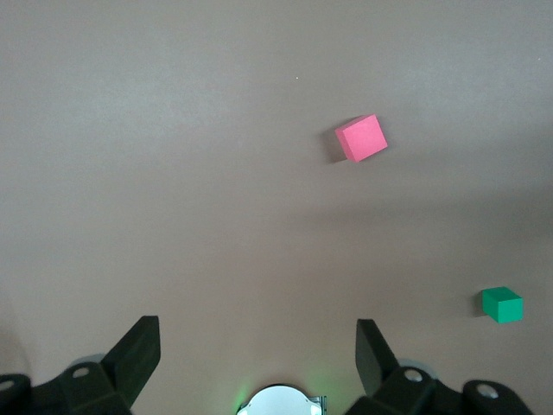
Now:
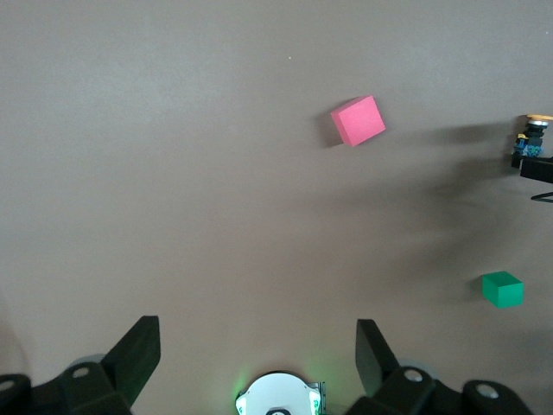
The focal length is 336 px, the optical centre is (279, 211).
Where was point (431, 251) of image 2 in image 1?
[432, 265]
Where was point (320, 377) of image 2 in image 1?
[321, 391]
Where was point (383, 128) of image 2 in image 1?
[385, 145]
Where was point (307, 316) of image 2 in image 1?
[309, 328]
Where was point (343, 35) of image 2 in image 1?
[347, 57]
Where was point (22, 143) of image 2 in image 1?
[39, 154]
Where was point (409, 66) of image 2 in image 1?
[409, 87]
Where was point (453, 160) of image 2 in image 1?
[452, 177]
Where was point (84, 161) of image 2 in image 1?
[97, 172]
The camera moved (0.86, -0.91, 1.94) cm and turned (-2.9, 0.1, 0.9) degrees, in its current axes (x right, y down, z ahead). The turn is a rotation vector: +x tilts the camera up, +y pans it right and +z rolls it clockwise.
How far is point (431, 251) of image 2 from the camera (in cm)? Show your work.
Match in image 1: (432, 265)
Lens distortion: small
With the camera's turn undone = (432, 265) rotated by (2.9, -0.1, -0.9) degrees = (431, 245)
Disparity in y = 245 - 251 = -6 px, too small to triangulate
Depth by eye ≈ 67.0 cm
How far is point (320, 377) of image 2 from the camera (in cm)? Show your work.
Match in image 1: (321, 391)
Lens distortion: small
With the camera's turn undone = (321, 391) rotated by (2.9, -0.1, -0.9) degrees = (322, 369)
Disparity in y = 369 - 377 = -8 px, too small to triangulate
Depth by eye ≈ 75.2 cm
